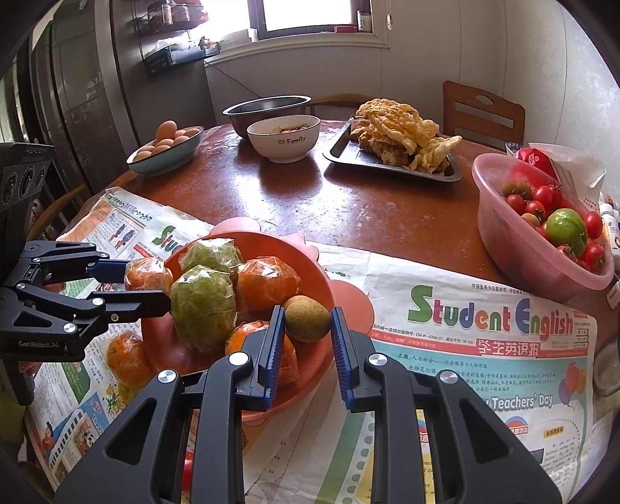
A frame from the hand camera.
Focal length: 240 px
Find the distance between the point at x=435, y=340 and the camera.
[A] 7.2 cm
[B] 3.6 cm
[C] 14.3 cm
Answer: C
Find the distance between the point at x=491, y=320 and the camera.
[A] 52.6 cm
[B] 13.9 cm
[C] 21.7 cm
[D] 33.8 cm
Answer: B
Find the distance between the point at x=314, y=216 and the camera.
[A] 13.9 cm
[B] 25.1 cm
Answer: B
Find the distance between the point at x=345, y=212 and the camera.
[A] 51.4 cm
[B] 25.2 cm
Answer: B
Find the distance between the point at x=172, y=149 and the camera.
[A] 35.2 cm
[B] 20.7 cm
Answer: A
